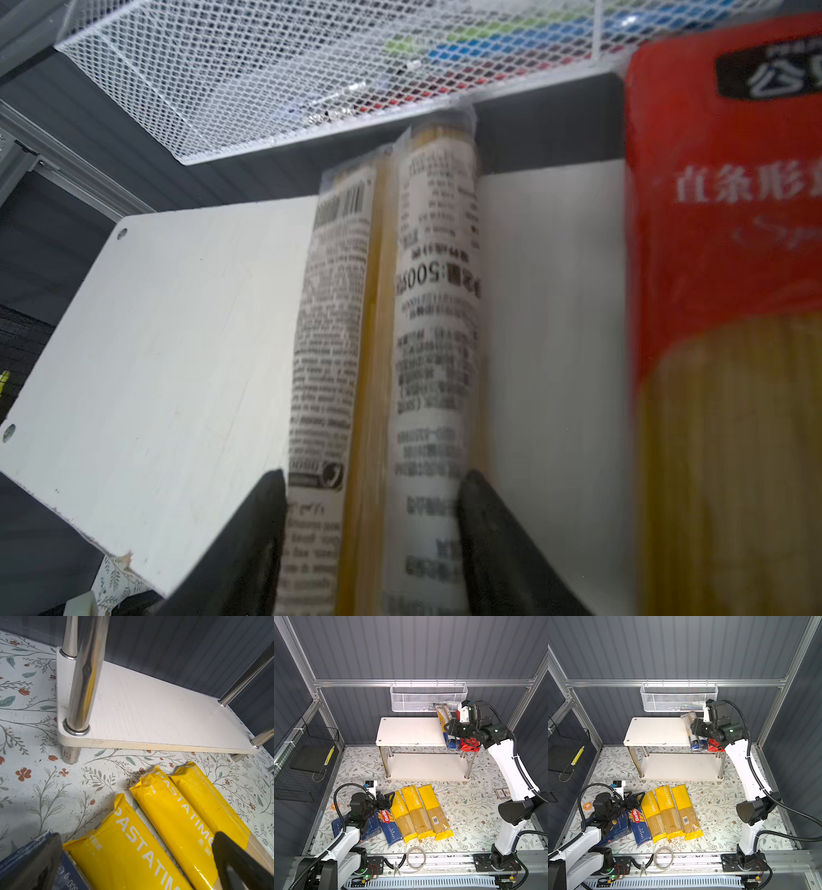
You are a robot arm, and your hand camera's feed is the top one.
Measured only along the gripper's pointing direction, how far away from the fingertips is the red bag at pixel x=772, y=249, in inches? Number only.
0.8

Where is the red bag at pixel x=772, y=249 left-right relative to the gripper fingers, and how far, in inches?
4.0 right

